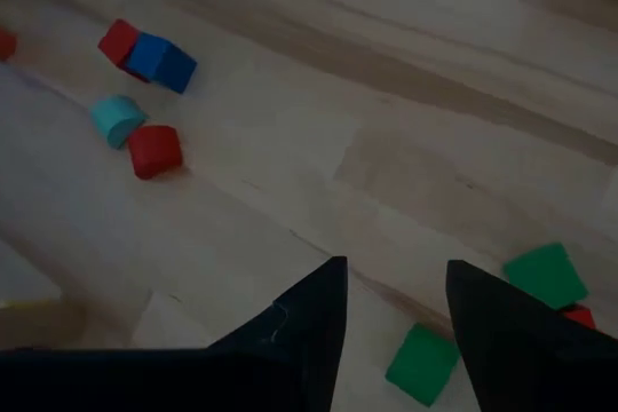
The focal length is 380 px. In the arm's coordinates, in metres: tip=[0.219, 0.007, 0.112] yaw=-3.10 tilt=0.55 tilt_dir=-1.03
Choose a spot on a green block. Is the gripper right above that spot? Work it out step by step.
Green block: pixel (425, 361)
Going straight down, the gripper lands at: (441, 260)
Error right in the image ≈ -0.008 m
Error up in the image ≈ -0.056 m
Image right, in the arm's axes = (cos(yaw), sin(yaw)) = (cos(-3.10), sin(-3.10)) = (-0.999, -0.042)
Image up, in the arm's axes = (-sin(yaw), cos(yaw)) = (0.042, -0.999)
Move = error right × image right + error up × image up = -0.008 × (-0.999, -0.042) + (-0.056) × (0.042, -0.999) = (0.006, 0.056) m
Target = tip + move = (0.219, 0.007) + (0.006, 0.056) = (0.225, 0.063) m
Distance to move = √(0.006² + 0.056²) = 0.056 m
Lined up (within 0.02 m)? 0.056 ≥ 0.02, so no
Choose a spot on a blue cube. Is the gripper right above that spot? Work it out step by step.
Blue cube: pixel (160, 62)
Going straight down, the gripper lands at: (441, 260)
Error right in the image ≈ -0.197 m
Error up in the image ≈ 0.144 m
Image right, in the arm's axes = (cos(yaw), sin(yaw)) = (cos(-3.10), sin(-3.10)) = (-0.999, -0.042)
Image up, in the arm's axes = (-sin(yaw), cos(yaw)) = (0.042, -0.999)
Move = error right × image right + error up × image up = -0.197 × (-0.999, -0.042) + 0.144 × (0.042, -0.999) = (0.203, -0.136) m
Target = tip + move = (0.219, 0.007) + (0.203, -0.136) = (0.422, -0.129) m
Distance to move = √(0.203² + (-0.136)²) = 0.244 m
Lined up (within 0.02 m)? 0.244 ≥ 0.02, so no
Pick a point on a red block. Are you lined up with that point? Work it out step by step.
Red block: pixel (155, 149)
Going straight down, the gripper lands at: (441, 260)
Error right in the image ≈ -0.207 m
Error up in the image ≈ 0.082 m
Image right, in the arm's axes = (cos(yaw), sin(yaw)) = (cos(-3.10), sin(-3.10)) = (-0.999, -0.042)
Image up, in the arm's axes = (-sin(yaw), cos(yaw)) = (0.042, -0.999)
Move = error right × image right + error up × image up = -0.207 × (-0.999, -0.042) + 0.082 × (0.042, -0.999) = (0.210, -0.073) m
Target = tip + move = (0.219, 0.007) + (0.210, -0.073) = (0.429, -0.066) m
Distance to move = √(0.210² + (-0.073)²) = 0.222 m
Lined up (within 0.02 m)? 0.222 ≥ 0.02, so no
